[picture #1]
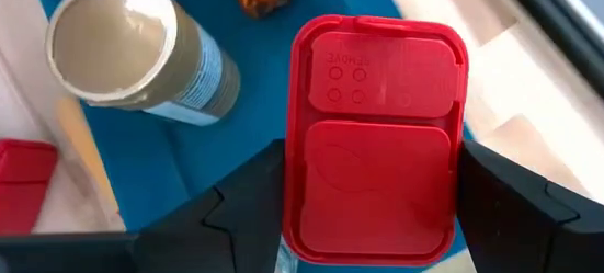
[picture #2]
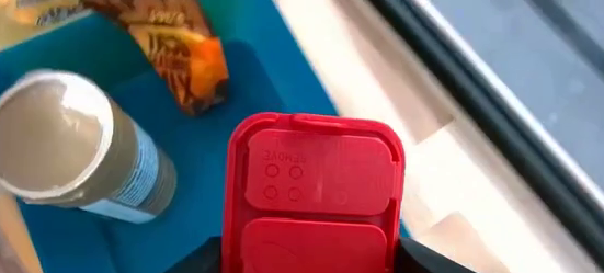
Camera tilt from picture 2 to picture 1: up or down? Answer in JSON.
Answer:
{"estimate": "down"}
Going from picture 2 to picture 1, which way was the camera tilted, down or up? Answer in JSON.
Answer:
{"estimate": "down"}
